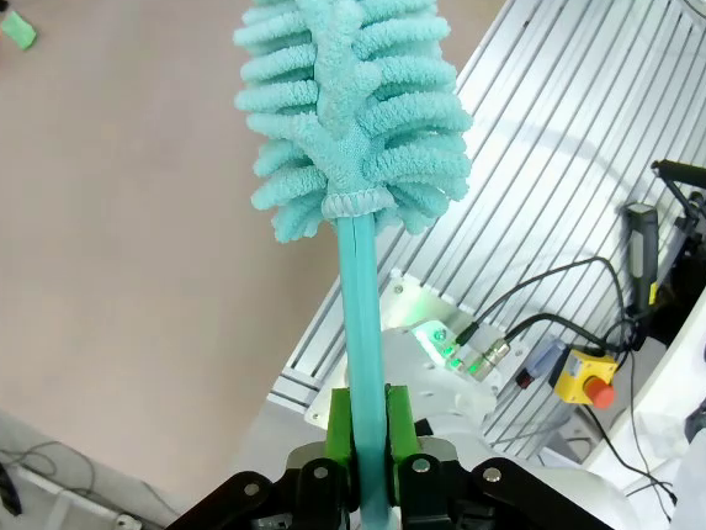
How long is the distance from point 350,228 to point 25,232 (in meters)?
0.38

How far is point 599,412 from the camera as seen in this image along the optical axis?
604mm

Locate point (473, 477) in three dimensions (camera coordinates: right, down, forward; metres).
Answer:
(0.028, 0.049, 0.093)

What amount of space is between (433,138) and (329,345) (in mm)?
483

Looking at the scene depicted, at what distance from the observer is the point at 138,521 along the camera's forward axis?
1.45 m

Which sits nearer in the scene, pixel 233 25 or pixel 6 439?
pixel 233 25

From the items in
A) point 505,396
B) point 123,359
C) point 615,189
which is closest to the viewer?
point 123,359

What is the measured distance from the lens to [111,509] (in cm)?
147.2

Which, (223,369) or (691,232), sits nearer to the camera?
(223,369)

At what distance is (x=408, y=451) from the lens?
10.8cm

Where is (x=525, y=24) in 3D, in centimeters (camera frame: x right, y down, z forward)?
(21.7, -30.4, 47.8)

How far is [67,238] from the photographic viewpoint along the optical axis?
34.4 cm

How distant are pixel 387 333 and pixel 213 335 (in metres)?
0.23

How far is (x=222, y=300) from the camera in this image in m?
0.38

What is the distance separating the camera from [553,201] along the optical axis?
548 millimetres

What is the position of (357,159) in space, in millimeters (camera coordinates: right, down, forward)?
(1, -25, 103)

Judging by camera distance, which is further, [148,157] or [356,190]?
[148,157]

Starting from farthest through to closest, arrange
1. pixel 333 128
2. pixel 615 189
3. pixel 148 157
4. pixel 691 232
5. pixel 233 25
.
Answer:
pixel 615 189
pixel 691 232
pixel 148 157
pixel 233 25
pixel 333 128

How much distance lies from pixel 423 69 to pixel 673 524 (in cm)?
76.5

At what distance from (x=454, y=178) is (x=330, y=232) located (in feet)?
0.90

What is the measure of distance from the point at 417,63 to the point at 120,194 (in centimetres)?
32.1

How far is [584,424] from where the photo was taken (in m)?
0.63

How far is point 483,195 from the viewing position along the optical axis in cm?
53.5
